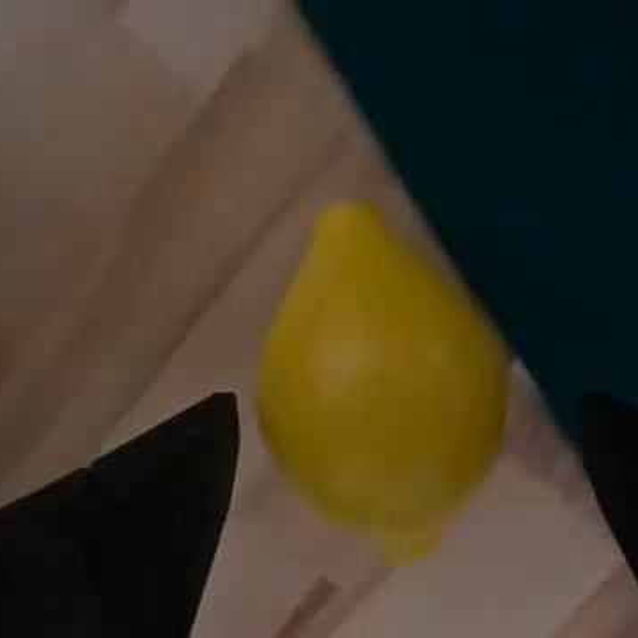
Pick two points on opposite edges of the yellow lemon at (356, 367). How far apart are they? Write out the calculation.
True span ≈ 5.2 cm
Opposite edges: (276, 310), (492, 465)
Span in the image = √((492 - 276)² + (465 - 310)²) = 266 px
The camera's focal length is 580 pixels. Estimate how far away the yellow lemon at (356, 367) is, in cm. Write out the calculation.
Distance = focal length × true span / span in the image = 580 × 5.2 / 266 = 11.3 cm
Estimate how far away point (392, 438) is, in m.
0.105
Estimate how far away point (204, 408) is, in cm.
9.7
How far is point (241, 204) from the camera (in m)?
0.116
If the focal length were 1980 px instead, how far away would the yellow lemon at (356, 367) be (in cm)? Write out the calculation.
Distance = focal length × true span / span in the image = 1980 × 5.2 / 266 = 38.7 cm
